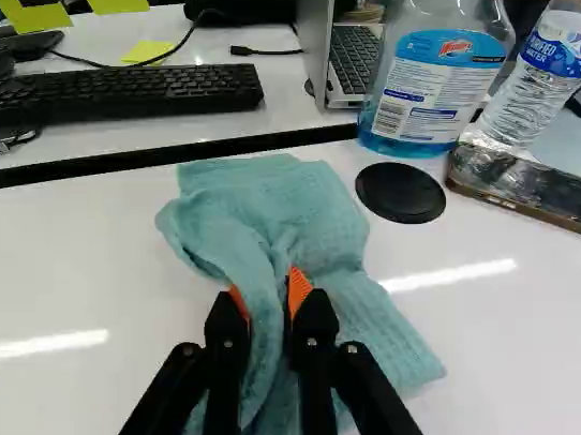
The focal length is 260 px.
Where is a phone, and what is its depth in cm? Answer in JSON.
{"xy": [531, 189], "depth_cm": 25.4}
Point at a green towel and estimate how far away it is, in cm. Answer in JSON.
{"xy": [248, 219], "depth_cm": 23.1}
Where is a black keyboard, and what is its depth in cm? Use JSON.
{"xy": [26, 101], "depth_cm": 31.1}
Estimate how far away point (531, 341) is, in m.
0.181
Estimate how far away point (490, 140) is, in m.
0.291
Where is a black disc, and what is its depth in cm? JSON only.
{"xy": [395, 190], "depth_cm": 26.6}
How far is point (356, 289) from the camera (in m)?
0.186
